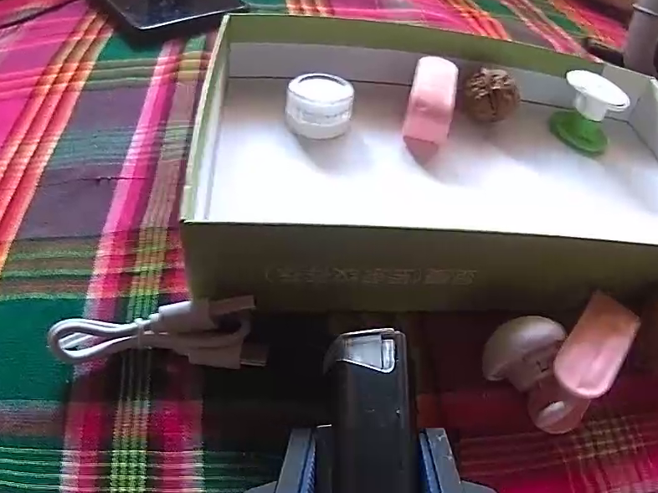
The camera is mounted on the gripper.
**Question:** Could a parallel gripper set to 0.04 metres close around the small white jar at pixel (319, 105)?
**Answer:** yes

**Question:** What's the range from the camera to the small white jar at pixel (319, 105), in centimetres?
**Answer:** 19

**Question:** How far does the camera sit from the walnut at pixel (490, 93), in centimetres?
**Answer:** 22

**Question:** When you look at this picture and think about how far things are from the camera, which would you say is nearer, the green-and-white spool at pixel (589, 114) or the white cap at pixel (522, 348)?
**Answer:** white cap

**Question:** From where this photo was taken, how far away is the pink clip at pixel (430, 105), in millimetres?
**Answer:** 199

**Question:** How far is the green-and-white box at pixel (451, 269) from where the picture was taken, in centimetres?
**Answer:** 15

